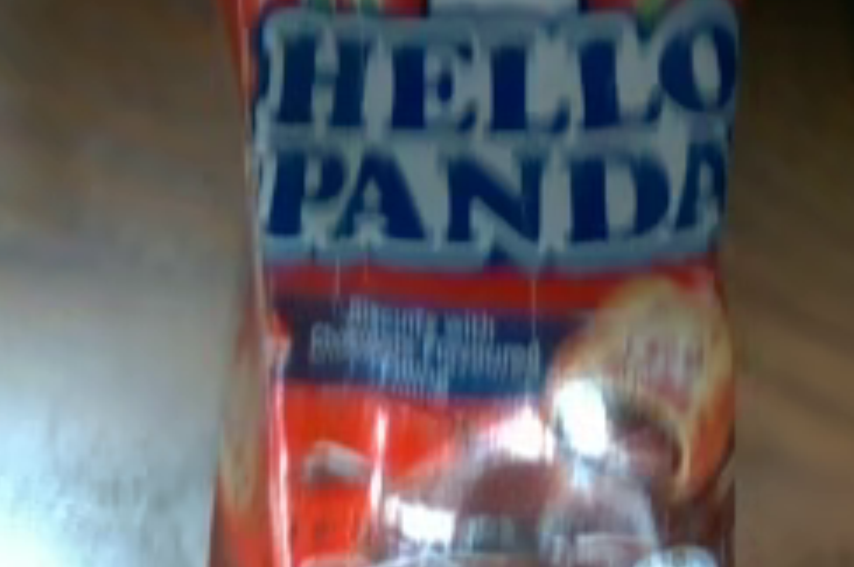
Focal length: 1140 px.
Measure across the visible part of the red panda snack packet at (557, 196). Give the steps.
Physical size ≈ 5.0 cm
Edges: (257, 196), (722, 196)
Apparent size = 722 - 257 = 465 px
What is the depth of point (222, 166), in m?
0.166
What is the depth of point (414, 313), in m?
0.119
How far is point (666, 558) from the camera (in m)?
0.128
